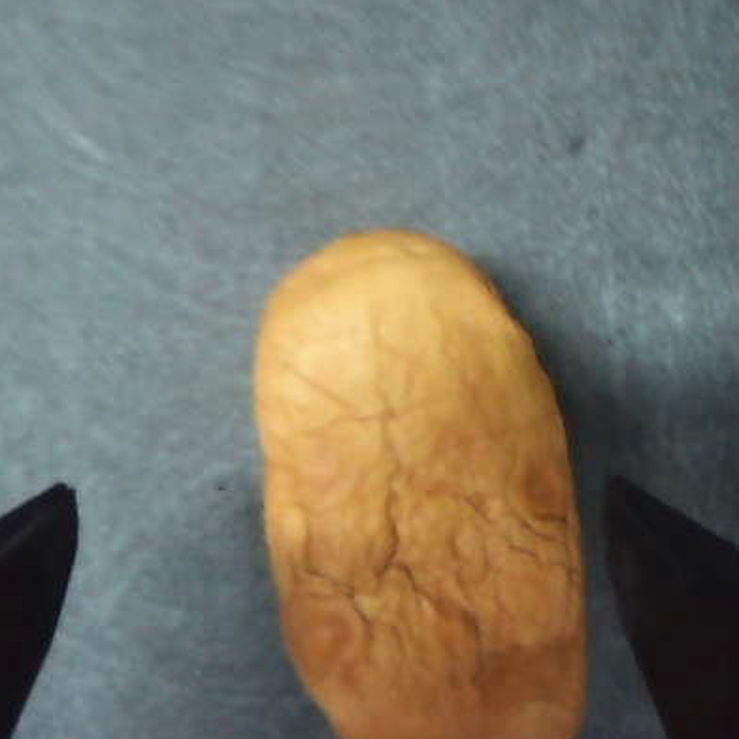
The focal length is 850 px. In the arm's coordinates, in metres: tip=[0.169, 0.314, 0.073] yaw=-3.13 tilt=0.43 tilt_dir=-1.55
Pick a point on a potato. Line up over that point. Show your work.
Potato: pixel (421, 517)
Going straight down, the gripper lands at: (345, 499)
Error right in the picture ≈ 0.012 m
Error up in the picture ≈ -0.003 m
Picture right, in the arm's axes = (cos(yaw), sin(yaw)) = (cos(-3.13), sin(-3.13)) = (-1.000, -0.012)
Picture up, in the arm's axes = (-sin(yaw), cos(yaw)) = (0.012, -1.000)
Move = error right * picture right + error up * picture up = 0.012 * (-1.000, -0.012) + (-0.003) * (0.012, -1.000) = (-0.012, 0.003) m
Target = tip + move = (0.169, 0.314) + (-0.012, 0.003) = (0.157, 0.317) m
Distance to move = sqrt((-0.012)^2 + 0.003^2) = 0.012 m
Already lined up (within 0.02 m)? 0.012 < 0.02, so yes
